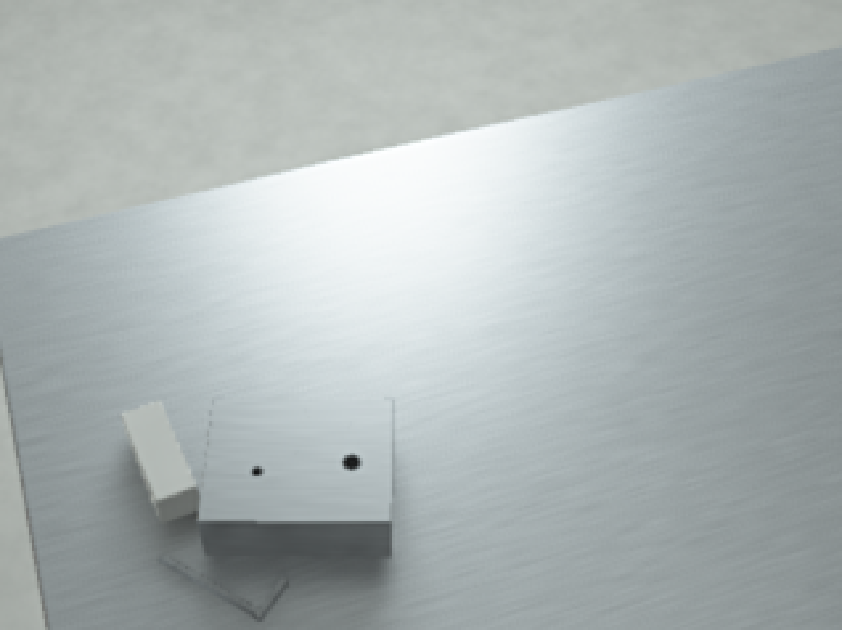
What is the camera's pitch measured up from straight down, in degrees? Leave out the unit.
41
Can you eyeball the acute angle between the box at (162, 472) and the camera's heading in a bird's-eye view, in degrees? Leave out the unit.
27
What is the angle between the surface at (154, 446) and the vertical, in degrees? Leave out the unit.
90
